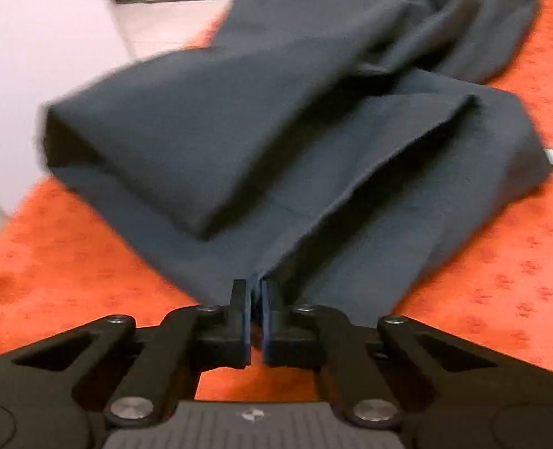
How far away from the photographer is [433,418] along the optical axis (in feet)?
0.186

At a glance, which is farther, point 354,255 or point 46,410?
point 354,255

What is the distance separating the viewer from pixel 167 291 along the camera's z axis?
0.216 metres

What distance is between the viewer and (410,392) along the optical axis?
0.072 meters

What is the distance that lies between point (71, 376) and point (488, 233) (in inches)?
9.12

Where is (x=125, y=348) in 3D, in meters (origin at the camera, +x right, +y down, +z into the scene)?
(-0.032, 0.028, 0.084)

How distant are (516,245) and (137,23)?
2.861 m

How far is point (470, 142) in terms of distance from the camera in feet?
0.622

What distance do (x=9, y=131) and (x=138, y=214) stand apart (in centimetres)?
140.5

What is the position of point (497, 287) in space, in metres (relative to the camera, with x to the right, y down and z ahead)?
(0.124, 0.037, 0.208)

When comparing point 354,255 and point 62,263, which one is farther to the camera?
point 62,263

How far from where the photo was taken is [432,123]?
18.4 centimetres

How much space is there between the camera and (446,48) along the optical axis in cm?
28.7

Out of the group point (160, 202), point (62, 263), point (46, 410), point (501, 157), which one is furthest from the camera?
point (62, 263)

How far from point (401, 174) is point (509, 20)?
244mm

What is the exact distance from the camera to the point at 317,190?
0.694 ft

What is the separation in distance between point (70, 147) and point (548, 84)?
1.262ft

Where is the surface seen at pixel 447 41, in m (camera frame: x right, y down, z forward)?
(0.135, -0.139, 0.282)

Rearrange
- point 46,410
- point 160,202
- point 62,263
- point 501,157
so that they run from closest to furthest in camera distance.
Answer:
point 46,410 → point 501,157 → point 160,202 → point 62,263

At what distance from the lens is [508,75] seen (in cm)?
31.3

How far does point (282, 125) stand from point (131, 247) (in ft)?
0.354

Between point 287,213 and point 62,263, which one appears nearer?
point 287,213

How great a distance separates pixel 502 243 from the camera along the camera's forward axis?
0.223m
